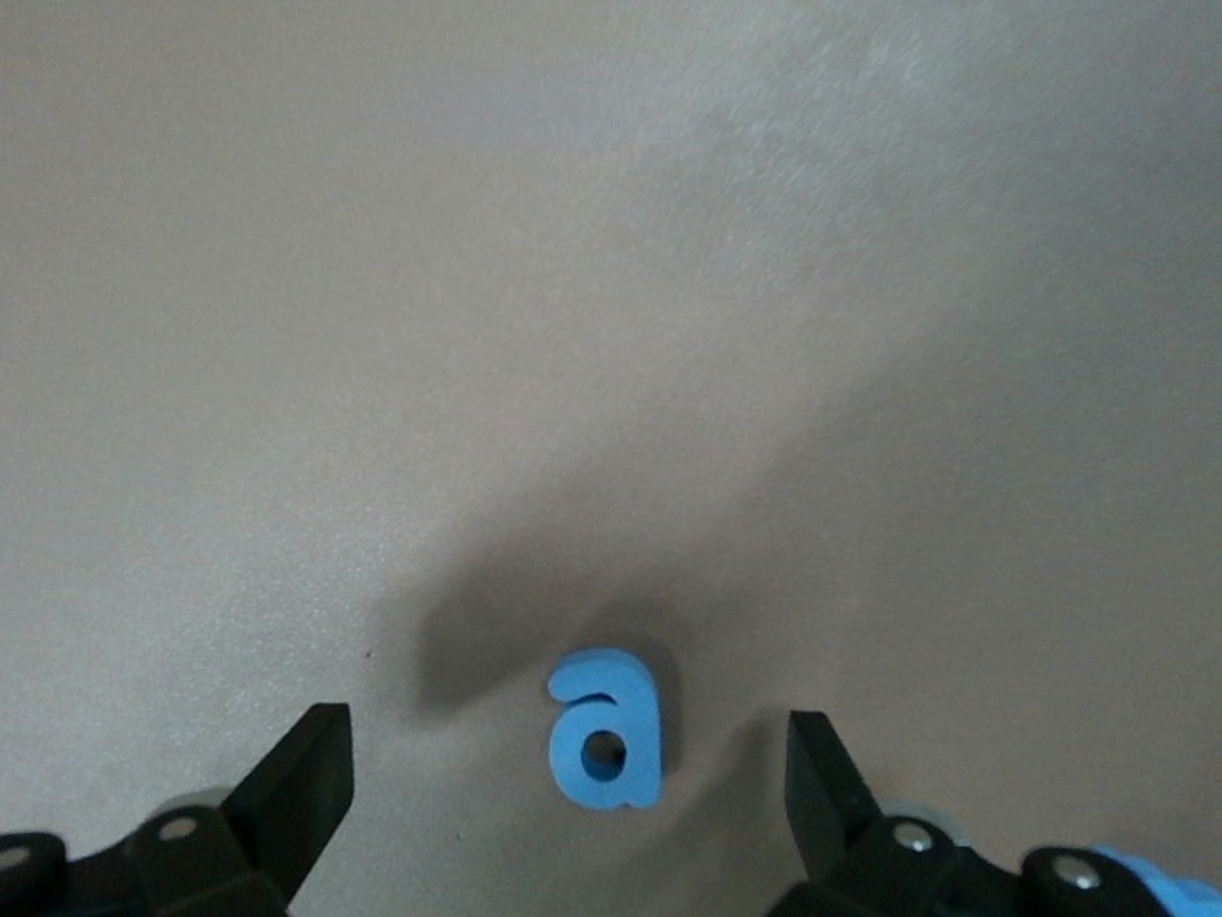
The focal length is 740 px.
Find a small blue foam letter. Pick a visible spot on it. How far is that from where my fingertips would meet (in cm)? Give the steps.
Where the fingertips would meet: pixel (570, 746), depth ≈ 16.4 cm
Small blue foam letter: pixel (604, 688), depth ≈ 15.6 cm
Forward = object depth − fingertip depth = 15.6 − 16.4 = -0.8 cm
Right of the fingertips ≈ 0.8 cm
Down from the fingertips ≈ -1.5 cm
Distance = √(forward² + right² + down²) = √((-0.8)² + 0.8² + (-1.5)²) = 1.9 cm
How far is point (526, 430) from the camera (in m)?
0.160
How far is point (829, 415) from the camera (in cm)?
15.7
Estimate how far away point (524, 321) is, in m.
0.158
